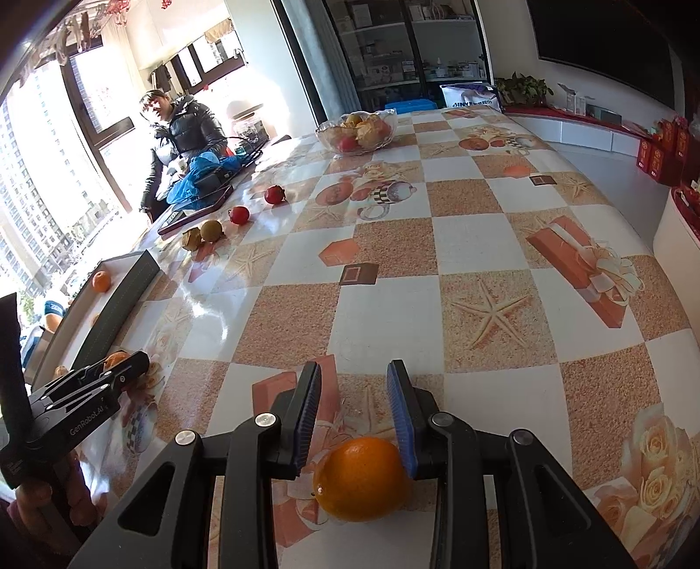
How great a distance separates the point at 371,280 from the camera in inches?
6.82

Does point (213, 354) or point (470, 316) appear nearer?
point (470, 316)

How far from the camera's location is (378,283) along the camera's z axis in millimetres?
170

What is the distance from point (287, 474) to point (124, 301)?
317 millimetres

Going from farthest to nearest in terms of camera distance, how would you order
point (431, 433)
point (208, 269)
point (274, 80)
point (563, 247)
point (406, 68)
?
point (406, 68) > point (274, 80) > point (208, 269) > point (563, 247) > point (431, 433)

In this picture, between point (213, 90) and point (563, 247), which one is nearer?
point (563, 247)

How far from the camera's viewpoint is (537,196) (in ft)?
0.60

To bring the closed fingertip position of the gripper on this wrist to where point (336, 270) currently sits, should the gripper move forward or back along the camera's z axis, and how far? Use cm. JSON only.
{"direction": "forward", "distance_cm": 6.1}

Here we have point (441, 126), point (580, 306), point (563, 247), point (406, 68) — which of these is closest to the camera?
point (580, 306)

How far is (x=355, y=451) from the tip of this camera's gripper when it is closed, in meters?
0.05

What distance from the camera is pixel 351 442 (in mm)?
92

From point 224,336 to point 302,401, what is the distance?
11.7cm

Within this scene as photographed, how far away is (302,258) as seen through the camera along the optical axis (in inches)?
8.21

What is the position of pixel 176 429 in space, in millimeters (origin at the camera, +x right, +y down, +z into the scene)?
(-114, 84, 132)

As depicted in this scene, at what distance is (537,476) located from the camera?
49 millimetres

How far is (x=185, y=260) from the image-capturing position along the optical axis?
27.8cm

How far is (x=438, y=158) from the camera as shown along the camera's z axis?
0.28m

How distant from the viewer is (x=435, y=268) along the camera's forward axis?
0.17 meters

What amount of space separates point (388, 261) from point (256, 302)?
0.326ft

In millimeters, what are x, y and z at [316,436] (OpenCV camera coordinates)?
(-17, 66, 116)

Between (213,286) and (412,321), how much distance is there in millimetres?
178

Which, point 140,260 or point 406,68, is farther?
point 406,68

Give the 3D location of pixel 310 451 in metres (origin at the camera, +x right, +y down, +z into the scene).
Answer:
(-0.020, 0.072, 0.111)

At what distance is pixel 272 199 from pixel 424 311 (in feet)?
0.76

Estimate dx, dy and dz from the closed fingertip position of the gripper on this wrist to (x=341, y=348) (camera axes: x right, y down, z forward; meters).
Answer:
(-0.007, -0.009, 0.017)

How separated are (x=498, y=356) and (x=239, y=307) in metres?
0.17

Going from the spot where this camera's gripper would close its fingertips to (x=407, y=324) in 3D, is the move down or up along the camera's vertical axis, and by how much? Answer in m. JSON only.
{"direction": "up", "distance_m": 0.022}
